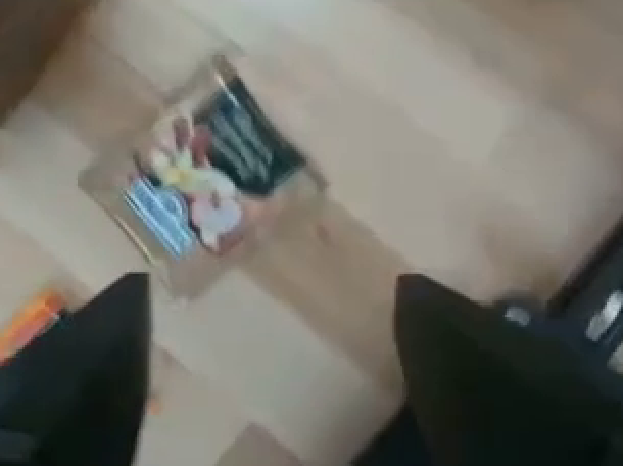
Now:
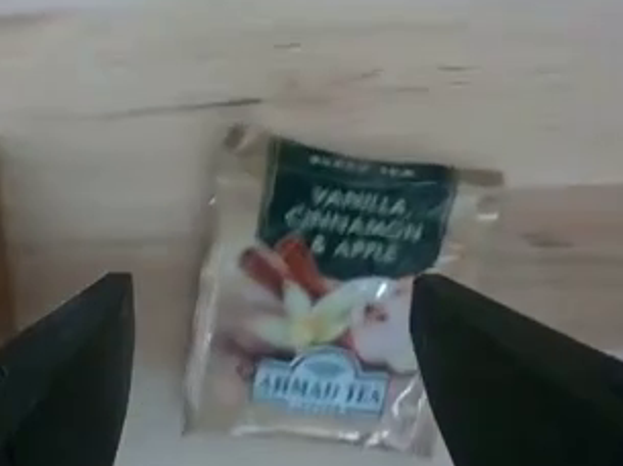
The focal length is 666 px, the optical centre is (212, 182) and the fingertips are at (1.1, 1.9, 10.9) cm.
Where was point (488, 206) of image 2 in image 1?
[309, 193]
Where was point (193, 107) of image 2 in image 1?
[213, 32]
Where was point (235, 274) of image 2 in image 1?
[167, 126]
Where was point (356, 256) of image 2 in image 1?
[229, 161]
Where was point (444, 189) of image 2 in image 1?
[291, 165]
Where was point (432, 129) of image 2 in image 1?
[310, 133]
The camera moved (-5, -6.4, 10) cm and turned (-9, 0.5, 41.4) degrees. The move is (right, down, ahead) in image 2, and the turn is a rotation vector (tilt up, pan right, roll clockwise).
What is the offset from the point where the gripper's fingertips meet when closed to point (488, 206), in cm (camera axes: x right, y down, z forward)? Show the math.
In image 1: (309, 193)
Lens distortion: small
With the camera's turn undone = (309, 193) rotated by (9, -0.5, -41.4) degrees = (251, 30)
Disparity in x = 251 - 488 = -237 px
Pixels from centre = 251 - 212 = 39 px
Depth = (focal length * move right - pixels from centre * move ahead) / disparity = (666 * (-5) - 39 * 10) / (-237) = (-3330 - 390) / (-237) = -3720 / (-237) = 15.7 cm
Right of the camera = (x - centre x) * depth / focal length = (488 - 212) * 15.7 / 666 = 6.5 cm
Down from the camera = (y - centre y) * depth / focal length = (206 - 182) * 15.7 / 666 = 0.6 cm
From the fingertips = (right, down, depth) - fingertips = (6.5, 0.6, 15.7) - (1.1, 1.9, 10.9) = (5.4, -1.3, 4.8) cm
Would the fingertips close on that exact spot? no
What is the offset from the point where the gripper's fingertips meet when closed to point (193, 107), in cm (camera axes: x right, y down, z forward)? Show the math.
In image 1: (213, 32)
Lens distortion: small
With the camera's turn undone = (213, 32) rotated by (9, -0.5, -41.4) degrees = (66, -32)
Disparity in y = -32 - 107 = -139 px
Pixels from centre = -32 - 182 = -214 px
Depth = (focal length * move down - pixels from centre * move ahead) / disparity = (666 * (-6.4) - (-214) * 10) / (-139) = (-4262.4 - (-2140)) / (-139) = -2122.4 / (-139) = 15.3 cm
Right of the camera = (x - centre x) * depth / focal length = (193 - 212) * 15.3 / 666 = -0.4 cm
Down from the camera = (y - centre y) * depth / focal length = (107 - 182) * 15.3 / 666 = -1.7 cm
From the fingertips = (right, down, depth) - fingertips = (-0.4, -1.7, 15.3) - (1.1, 1.9, 10.9) = (-1.5, -3.6, 4.4) cm
Would the fingertips close on that exact spot? no
